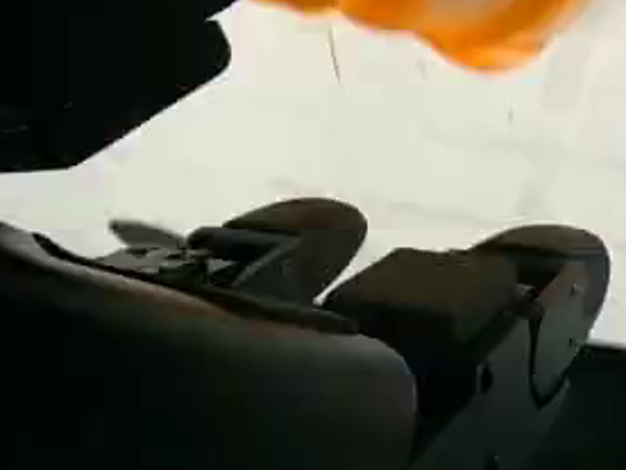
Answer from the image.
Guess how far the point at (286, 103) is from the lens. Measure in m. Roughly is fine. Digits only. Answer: 0.35
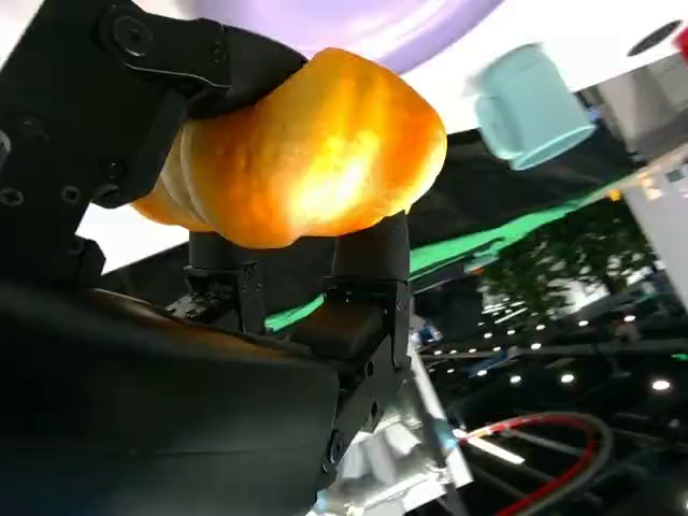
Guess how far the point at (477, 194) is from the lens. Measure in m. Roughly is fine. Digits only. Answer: 0.90
